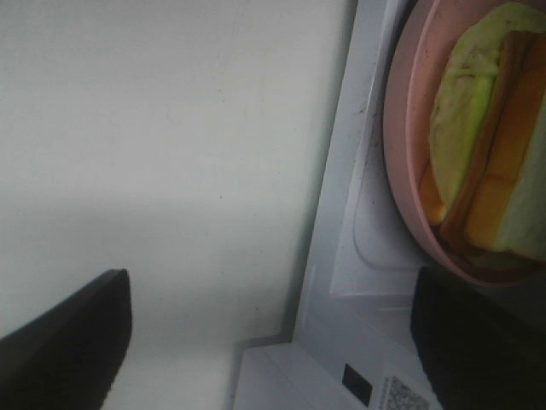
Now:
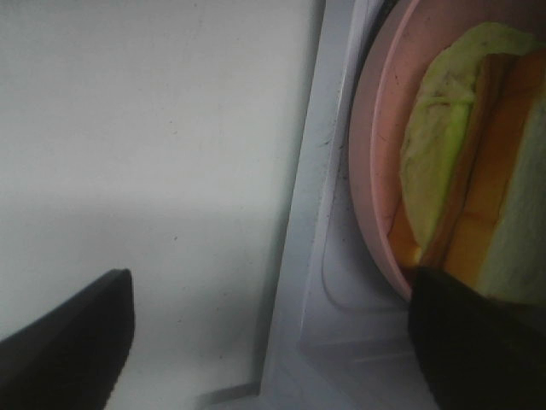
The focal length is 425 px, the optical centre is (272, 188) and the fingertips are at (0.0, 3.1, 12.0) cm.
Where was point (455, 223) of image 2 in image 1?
[478, 183]
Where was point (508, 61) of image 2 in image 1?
[529, 38]
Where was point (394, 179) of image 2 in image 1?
[423, 144]
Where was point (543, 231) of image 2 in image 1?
out of view
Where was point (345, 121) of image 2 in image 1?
[379, 91]
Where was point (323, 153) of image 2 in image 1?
[358, 120]
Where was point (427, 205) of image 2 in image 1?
[453, 167]
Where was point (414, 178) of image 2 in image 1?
[441, 142]
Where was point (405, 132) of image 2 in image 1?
[435, 101]
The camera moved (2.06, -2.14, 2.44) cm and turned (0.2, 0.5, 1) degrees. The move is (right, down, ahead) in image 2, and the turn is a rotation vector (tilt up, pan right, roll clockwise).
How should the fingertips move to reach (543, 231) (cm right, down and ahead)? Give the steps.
In image 1: out of view, so can't triangulate
Depth ≈ 21.9 cm
Right of the camera ≈ 13.8 cm
Down from the camera ≈ 2.2 cm
Offset = (right, down, depth) − fingertips = (13.8, 2.2, 21.9) − (0.0, 3.1, 12.0) = (13.8, -0.9, 9.9) cm
Between the fingers? no
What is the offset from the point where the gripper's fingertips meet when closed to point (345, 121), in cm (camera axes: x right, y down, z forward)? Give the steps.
In image 1: (379, 91)
Lens distortion: small
With the camera's turn undone = (379, 91) rotated by (-0.2, -0.5, -1) degrees = (373, 91)
Parallax in y = 91 − 121 = -30 px
Pixels from centre = 91 − 188 = -97 px
Depth = (focal length × move down − pixels from centre × move ahead) ÷ parallax = (425 × (-2.14) − (-97) × 2.44) ÷ (-30) = (-909.5 − (-236.68)) ÷ (-30) = -672.82 ÷ (-30) = 22.4 cm
Right of the camera = (x − centre x) × depth ÷ focal length = (345 − 272) × 22.4 ÷ 425 = 3.8 cm
Down from the camera = (y − centre y) × depth ÷ focal length = (121 − 188) × 22.4 ÷ 425 = -3.5 cm
Offset = (right, down, depth) − fingertips = (3.8, -3.5, 22.4) − (0.0, 3.1, 12.0) = (3.8, -6.6, 10.4) cm
Between the fingers? no
